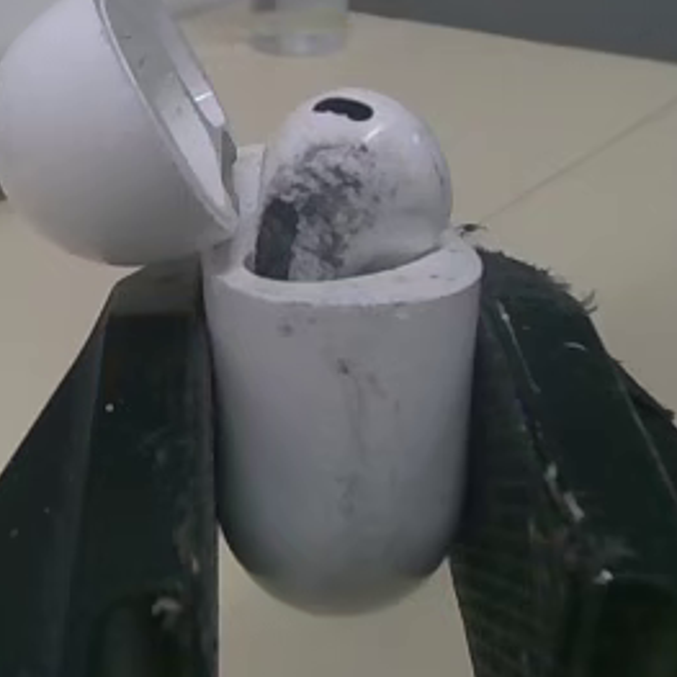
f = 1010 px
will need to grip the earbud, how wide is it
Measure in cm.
1.4

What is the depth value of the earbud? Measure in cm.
7.2

